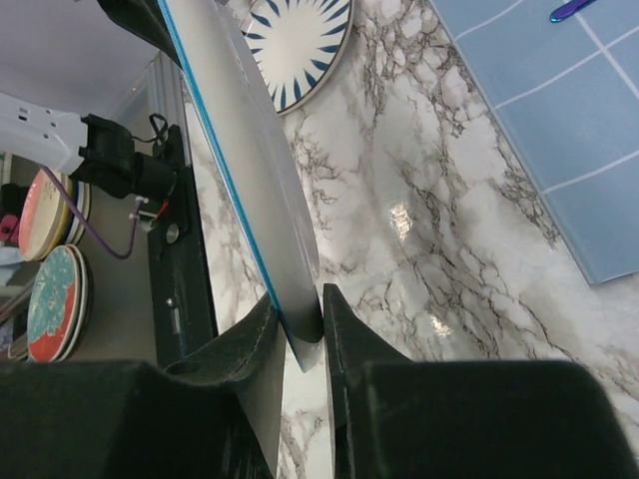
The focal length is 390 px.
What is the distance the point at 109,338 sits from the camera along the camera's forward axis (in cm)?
65.3

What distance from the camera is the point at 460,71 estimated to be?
13.80 inches

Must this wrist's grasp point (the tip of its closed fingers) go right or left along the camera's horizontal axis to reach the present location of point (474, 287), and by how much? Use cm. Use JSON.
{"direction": "right", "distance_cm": 12.7}

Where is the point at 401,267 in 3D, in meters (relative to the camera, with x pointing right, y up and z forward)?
(0.072, -0.024, 0.353)

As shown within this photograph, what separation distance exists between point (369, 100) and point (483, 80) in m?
0.117

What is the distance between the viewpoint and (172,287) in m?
0.567

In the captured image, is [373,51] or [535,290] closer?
[535,290]

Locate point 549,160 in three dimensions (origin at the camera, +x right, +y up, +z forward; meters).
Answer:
(0.169, 0.061, 0.289)

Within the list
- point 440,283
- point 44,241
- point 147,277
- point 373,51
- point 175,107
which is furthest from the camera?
point 44,241

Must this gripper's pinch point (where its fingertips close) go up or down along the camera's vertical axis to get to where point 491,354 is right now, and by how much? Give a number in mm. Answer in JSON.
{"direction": "down", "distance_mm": 66}

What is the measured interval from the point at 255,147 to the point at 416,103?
0.308 metres

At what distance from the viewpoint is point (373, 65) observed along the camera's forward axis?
0.412m

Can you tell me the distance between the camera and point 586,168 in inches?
10.83

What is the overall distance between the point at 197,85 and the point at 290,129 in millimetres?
386

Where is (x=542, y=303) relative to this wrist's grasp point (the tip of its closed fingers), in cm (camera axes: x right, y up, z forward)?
(16.5, -2.5, 13.1)

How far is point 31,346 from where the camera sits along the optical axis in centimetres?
74.7

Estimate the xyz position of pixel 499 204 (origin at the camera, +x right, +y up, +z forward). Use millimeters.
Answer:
(141, 30, 310)

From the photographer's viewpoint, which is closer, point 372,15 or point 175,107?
point 372,15

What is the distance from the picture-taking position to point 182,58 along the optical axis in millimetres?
101

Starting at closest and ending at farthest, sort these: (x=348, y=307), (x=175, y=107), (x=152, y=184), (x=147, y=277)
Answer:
(x=348, y=307) < (x=152, y=184) < (x=147, y=277) < (x=175, y=107)

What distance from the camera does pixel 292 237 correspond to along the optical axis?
0.364 ft

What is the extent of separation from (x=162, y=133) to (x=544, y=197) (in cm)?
55.2

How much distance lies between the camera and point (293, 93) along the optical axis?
46.9 cm

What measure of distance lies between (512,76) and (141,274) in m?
0.574

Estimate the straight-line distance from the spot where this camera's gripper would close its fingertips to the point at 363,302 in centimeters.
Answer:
23.0

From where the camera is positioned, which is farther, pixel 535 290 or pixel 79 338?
pixel 79 338

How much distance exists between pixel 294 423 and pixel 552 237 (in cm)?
29.5
